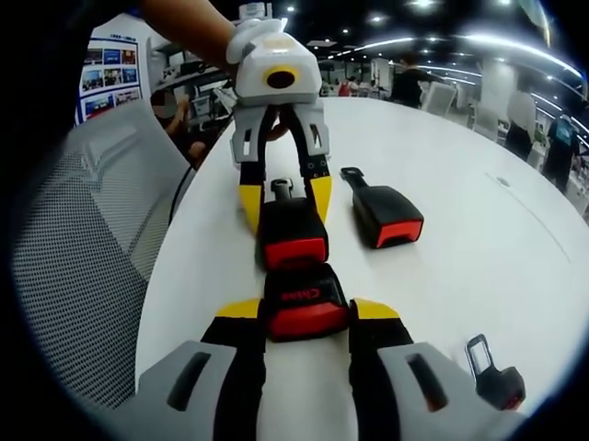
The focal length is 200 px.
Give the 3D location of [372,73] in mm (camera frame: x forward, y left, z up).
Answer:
(3937, -1967, 3960)

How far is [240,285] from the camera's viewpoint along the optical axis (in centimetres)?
14.6

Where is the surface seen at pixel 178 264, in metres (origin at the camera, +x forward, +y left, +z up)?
(0.165, 0.123, -0.046)

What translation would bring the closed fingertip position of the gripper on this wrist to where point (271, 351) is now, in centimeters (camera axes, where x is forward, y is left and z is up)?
(-2.2, 2.3, -2.4)

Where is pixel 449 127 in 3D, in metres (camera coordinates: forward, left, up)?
(0.642, -0.707, 0.432)

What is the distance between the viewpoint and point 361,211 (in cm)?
18.0

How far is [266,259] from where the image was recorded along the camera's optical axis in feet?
0.455

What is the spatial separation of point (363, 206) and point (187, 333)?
0.187m

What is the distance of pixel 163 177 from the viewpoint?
0.245 metres

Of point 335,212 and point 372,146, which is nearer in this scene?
point 335,212

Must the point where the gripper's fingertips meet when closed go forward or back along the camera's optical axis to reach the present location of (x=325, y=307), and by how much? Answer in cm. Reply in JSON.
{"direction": "back", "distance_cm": 2.5}

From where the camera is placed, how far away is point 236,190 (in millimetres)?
264

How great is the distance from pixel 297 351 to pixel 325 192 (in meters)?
0.137

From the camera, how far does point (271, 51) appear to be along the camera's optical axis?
0.334ft

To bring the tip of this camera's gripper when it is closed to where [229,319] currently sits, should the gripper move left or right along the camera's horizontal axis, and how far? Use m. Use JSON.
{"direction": "left", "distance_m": 0.038}

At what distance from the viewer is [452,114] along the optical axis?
1020 millimetres

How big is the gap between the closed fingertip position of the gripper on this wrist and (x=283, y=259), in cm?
3.8

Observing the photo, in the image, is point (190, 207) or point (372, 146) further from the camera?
point (372, 146)

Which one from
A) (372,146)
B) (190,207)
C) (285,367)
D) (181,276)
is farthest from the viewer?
(372,146)

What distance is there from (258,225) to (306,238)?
0.192 feet

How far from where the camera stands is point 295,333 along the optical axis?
0.097 meters

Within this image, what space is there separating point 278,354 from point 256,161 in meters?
0.158

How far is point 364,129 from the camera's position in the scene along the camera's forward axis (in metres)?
0.488

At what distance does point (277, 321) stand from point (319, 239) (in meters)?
0.064

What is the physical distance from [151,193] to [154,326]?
0.184 metres

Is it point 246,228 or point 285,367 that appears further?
point 246,228

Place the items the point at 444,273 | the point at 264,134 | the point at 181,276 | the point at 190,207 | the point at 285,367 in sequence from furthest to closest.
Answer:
the point at 190,207, the point at 264,134, the point at 181,276, the point at 444,273, the point at 285,367
